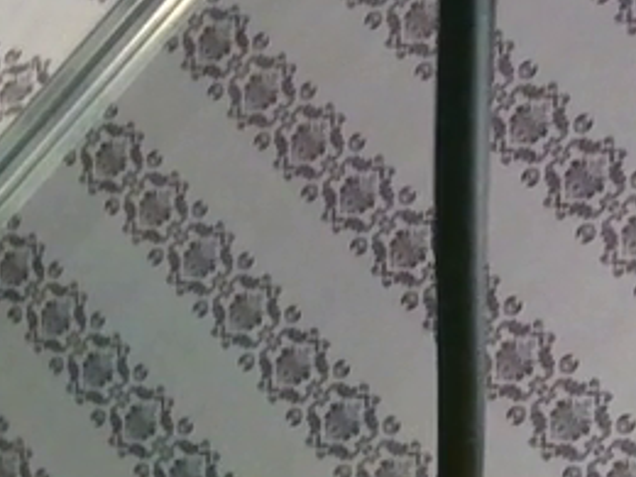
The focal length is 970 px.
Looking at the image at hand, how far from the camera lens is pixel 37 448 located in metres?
0.871

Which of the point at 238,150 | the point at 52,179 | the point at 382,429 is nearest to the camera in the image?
the point at 382,429

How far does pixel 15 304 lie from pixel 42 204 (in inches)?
3.60

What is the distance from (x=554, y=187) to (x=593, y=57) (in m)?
0.101

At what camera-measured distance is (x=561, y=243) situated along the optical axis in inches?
27.71

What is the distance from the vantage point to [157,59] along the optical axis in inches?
32.73

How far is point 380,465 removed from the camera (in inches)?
29.74

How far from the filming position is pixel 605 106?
2.270 ft

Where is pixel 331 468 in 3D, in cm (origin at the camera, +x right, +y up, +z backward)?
(1.2, -18.1, -77.1)

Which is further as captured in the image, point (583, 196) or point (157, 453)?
point (157, 453)

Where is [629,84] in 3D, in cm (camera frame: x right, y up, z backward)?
(23.0, 11.4, -68.5)

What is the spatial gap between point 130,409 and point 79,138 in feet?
0.773

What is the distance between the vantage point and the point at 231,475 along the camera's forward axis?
2.633 ft

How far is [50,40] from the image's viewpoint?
794 millimetres

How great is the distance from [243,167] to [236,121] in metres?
0.039

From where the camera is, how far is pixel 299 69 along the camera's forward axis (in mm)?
784

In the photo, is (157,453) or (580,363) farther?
(157,453)
